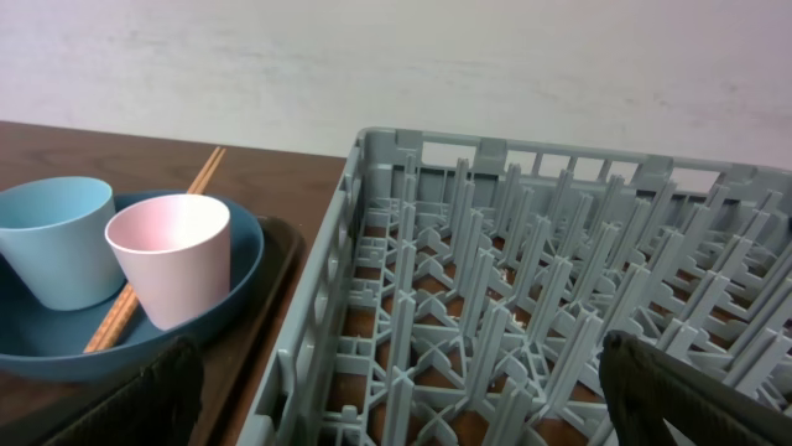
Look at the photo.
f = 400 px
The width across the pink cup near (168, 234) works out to 7.2cm.
